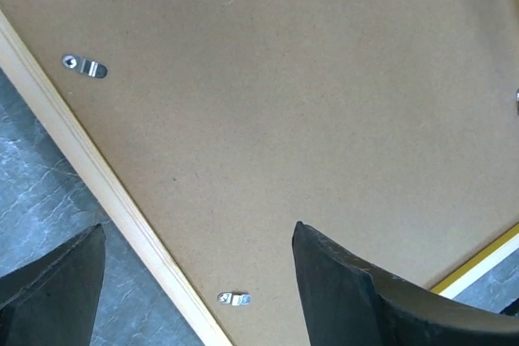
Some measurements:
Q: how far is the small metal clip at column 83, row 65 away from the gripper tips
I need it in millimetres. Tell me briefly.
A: 124 millimeters.
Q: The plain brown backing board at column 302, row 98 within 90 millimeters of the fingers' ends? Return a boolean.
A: False
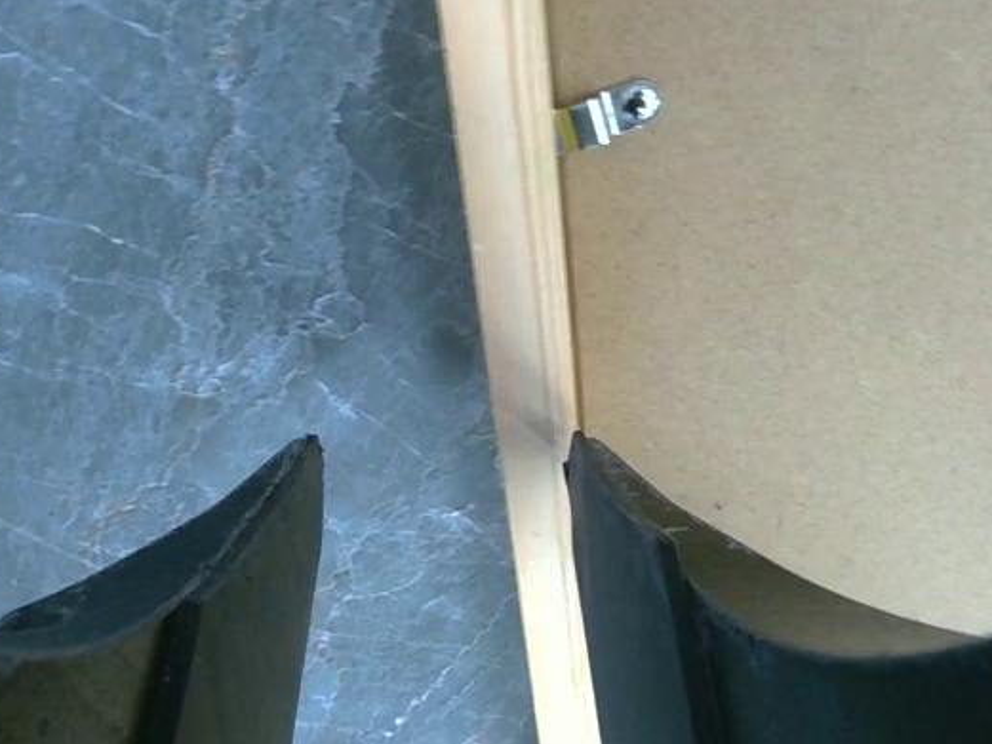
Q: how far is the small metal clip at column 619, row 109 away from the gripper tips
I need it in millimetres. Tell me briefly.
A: 66 millimeters.
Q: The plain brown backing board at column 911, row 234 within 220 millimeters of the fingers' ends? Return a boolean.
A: True
